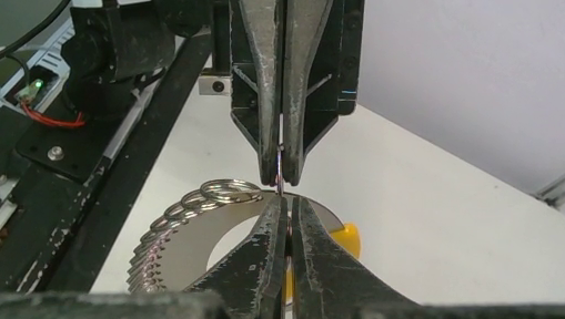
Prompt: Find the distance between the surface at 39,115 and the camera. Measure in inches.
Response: 18.9 in, roughly.

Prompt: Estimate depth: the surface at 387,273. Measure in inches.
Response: 22.8 in from the camera.

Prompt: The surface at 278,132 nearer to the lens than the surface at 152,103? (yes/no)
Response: yes

